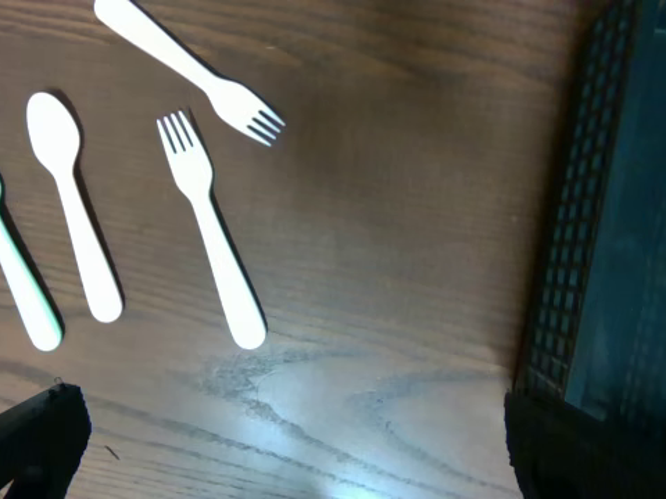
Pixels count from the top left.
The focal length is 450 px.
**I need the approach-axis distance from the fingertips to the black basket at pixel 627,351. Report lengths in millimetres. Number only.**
150

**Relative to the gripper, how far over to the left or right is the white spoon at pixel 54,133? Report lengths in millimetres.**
left 162

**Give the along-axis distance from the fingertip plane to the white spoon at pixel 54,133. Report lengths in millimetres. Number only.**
242

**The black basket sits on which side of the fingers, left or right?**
right

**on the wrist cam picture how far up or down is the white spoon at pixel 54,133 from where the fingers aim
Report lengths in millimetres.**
up 8

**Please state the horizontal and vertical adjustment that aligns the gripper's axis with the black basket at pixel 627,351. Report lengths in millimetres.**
right 209, down 106

